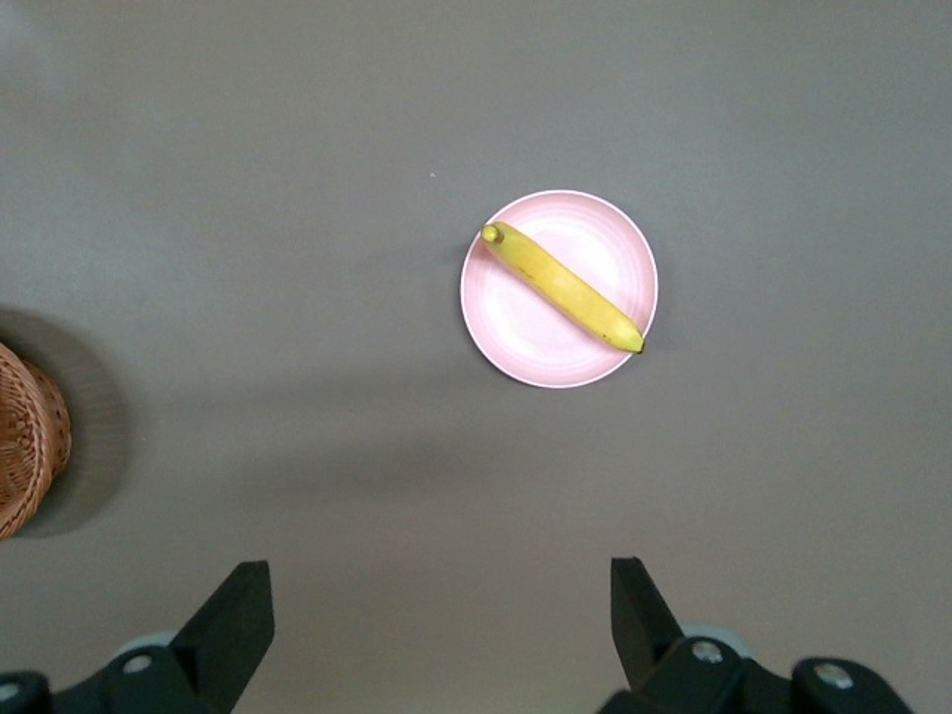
the banana width - 3.4 cm
physical length of the banana - 19.1 cm
d(the banana at (521, 253), the pink plate at (524, 335)) - 9.4 cm
the banana distance from viewpoint - 54.5 cm
